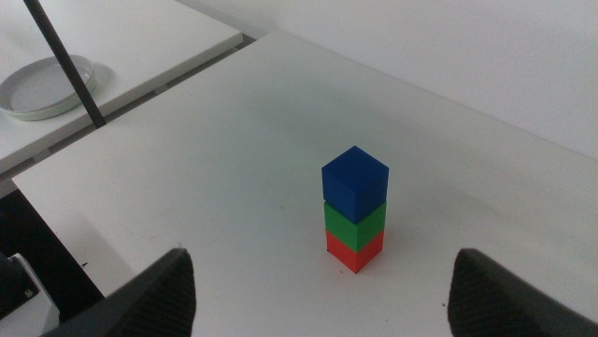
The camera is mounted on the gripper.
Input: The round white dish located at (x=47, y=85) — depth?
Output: 82.8 centimetres
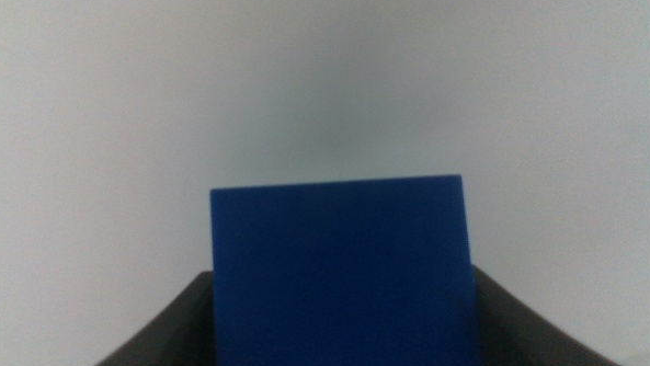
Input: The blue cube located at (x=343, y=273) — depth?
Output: 9.7 centimetres
